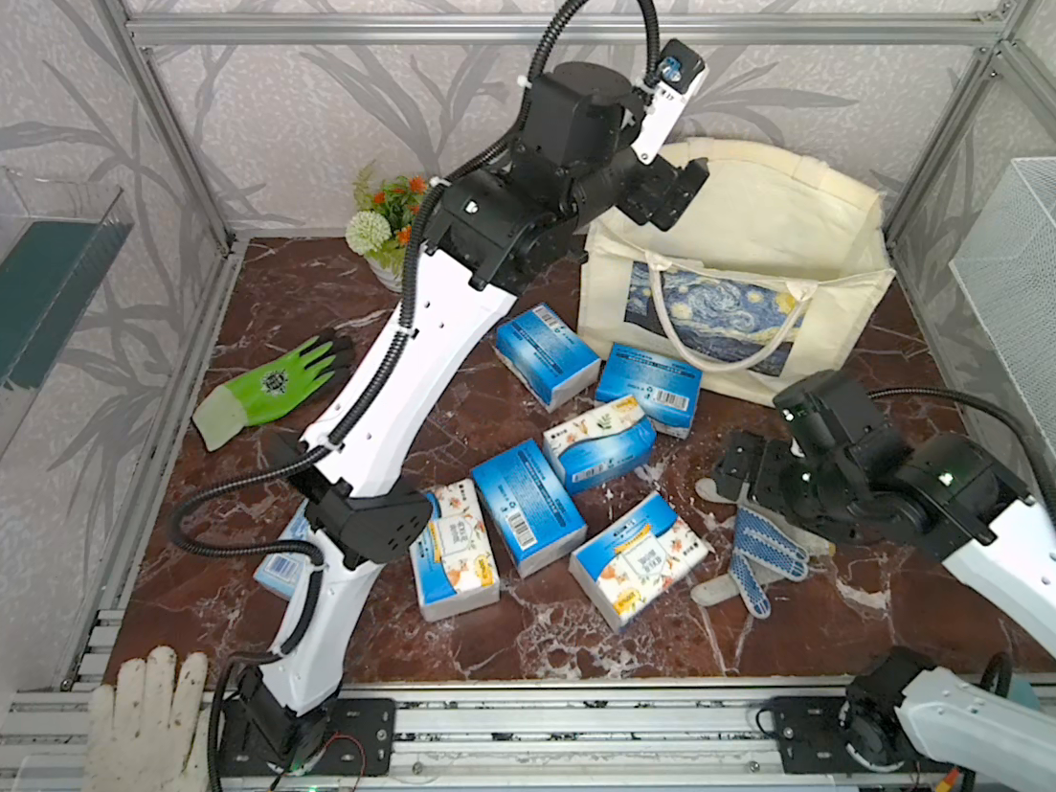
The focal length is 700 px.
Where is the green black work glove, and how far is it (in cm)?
(289, 384), 102.2 cm
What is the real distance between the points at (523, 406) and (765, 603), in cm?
39.9
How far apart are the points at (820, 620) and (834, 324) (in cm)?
35.4
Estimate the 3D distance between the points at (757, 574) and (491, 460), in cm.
35.1
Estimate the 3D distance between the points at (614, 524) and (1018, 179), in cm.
60.1
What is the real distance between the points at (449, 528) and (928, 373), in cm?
74.4
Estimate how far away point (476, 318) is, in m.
0.492
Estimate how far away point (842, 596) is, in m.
0.848
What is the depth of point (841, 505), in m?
0.578
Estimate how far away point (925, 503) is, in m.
0.480
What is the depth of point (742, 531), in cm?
87.9
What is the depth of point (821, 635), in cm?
82.1
